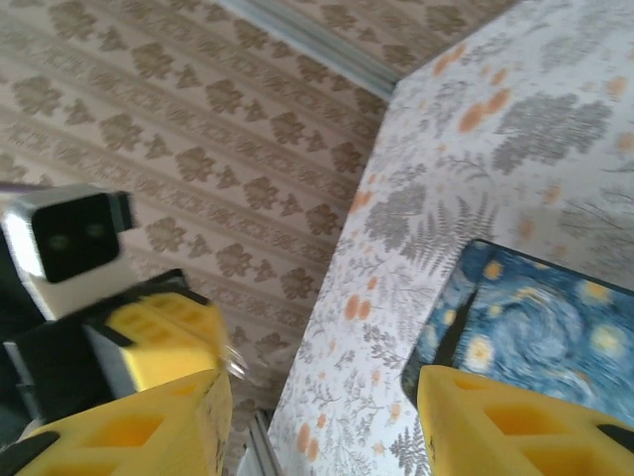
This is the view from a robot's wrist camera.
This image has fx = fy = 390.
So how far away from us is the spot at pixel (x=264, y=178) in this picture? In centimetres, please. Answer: 76.7 centimetres
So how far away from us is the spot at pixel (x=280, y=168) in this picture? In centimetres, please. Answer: 77.7 centimetres
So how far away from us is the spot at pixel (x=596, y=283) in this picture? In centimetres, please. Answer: 19.1 centimetres
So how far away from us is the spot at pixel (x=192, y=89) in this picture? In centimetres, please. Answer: 71.8 centimetres
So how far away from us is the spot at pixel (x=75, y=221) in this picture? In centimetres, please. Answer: 19.2 centimetres
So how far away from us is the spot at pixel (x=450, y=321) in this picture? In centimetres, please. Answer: 27.4 centimetres
